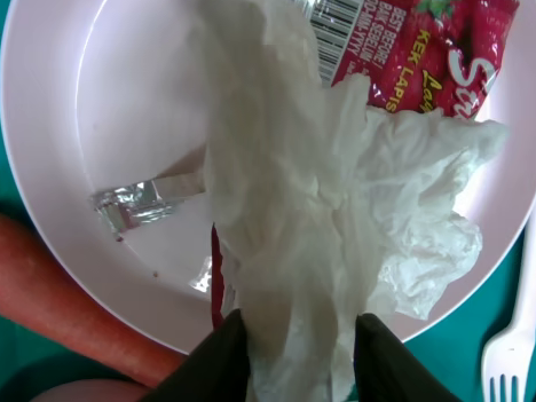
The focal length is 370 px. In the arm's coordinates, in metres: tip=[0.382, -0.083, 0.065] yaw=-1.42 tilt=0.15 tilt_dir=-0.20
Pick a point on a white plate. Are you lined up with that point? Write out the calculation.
White plate: at (101, 120)
Spot straight below the gripper: (294, 229)
Gap right in the image ~ -0.072 m
Gap up in the image ~ 0.045 m
Image right, in the arm's axes = (cos(yaw), sin(yaw)) = (cos(-1.42), sin(-1.42)) = (0.150, -0.989)
Image up, in the arm's axes = (-sin(yaw), cos(yaw)) = (0.989, 0.150)
Move = gap right * image right + gap up * image up = -0.072 * (0.150, -0.989) + 0.045 * (0.989, 0.150) = (0.034, 0.078) m
Target = tip + move = (0.382, -0.083) + (0.034, 0.078) = (0.416, -0.005) m
Distance to move = sqrt(0.034**2 + 0.078**2) = 0.085 m
Lined up (within 0.02 m)? 0.085 >= 0.02, so no
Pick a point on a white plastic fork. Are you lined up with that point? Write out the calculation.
White plastic fork: at (507, 349)
Spot straight below the gripper: (294, 229)
Gap right in the image ~ 0.105 m
Gap up in the image ~ -0.064 m
Image right, in the arm's axes = (cos(yaw), sin(yaw)) = (cos(-1.42), sin(-1.42)) = (0.150, -0.989)
Image up, in the arm's axes = (-sin(yaw), cos(yaw)) = (0.989, 0.150)
Move = gap right * image right + gap up * image up = 0.105 * (0.150, -0.989) + (-0.064) * (0.989, 0.150) = (-0.048, -0.113) m
Target = tip + move = (0.382, -0.083) + (-0.048, -0.113) = (0.334, -0.196) m
Distance to move = sqrt((-0.048)**2 + (-0.113)**2) = 0.123 m
Lined up (within 0.02 m)? 0.123 >= 0.02, so no
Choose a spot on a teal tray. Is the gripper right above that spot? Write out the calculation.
Teal tray: at (12, 363)
Spot straight below the gripper: (294, 229)
Gap right in the image ~ -0.135 m
Gap up in the image ~ -0.070 m
Image right, in the arm's axes = (cos(yaw), sin(yaw)) = (cos(-1.42), sin(-1.42)) = (0.150, -0.989)
Image up, in the arm's axes = (-sin(yaw), cos(yaw)) = (0.989, 0.150)
Move = gap right * image right + gap up * image up = -0.135 * (0.150, -0.989) + (-0.070) * (0.989, 0.150) = (-0.089, 0.123) m
Target = tip + move = (0.382, -0.083) + (-0.089, 0.123) = (0.293, 0.040) m
Distance to move = sqrt((-0.089)**2 + 0.123**2) = 0.152 m
Lined up (within 0.02 m)? 0.152 >= 0.02, so no
